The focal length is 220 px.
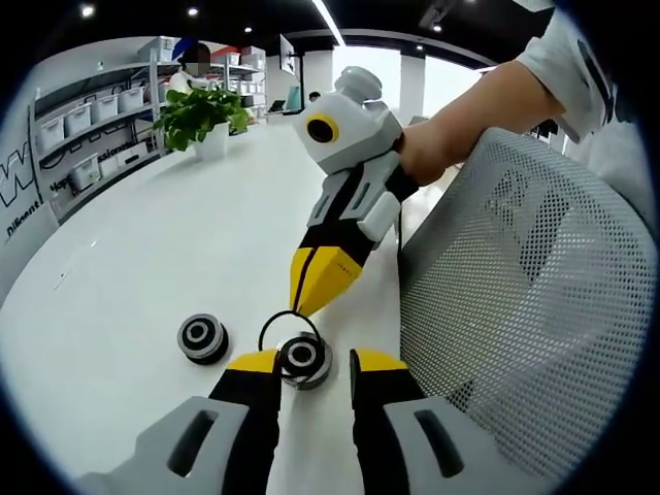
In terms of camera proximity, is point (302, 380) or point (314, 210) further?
point (314, 210)

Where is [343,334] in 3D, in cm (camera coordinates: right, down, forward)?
(1.4, 6.9, 17.2)

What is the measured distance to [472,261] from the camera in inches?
6.43

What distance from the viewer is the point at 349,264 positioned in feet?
0.44

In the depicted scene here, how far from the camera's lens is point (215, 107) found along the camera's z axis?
0.53 m

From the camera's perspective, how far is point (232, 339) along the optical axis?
0.16 meters

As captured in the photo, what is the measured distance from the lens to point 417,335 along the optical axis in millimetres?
185

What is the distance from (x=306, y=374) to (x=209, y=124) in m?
0.76

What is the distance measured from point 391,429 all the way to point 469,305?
0.14m

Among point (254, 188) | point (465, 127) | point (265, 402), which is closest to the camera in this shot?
point (265, 402)

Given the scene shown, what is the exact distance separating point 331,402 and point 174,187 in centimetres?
59.8

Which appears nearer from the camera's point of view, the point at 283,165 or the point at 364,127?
the point at 364,127

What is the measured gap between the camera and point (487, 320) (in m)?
0.12

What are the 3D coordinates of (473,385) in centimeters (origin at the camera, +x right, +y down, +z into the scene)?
(10.3, 9.4, 10.6)

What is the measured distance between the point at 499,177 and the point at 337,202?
156 millimetres

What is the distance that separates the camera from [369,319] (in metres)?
0.18

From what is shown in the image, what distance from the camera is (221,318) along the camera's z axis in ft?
0.58
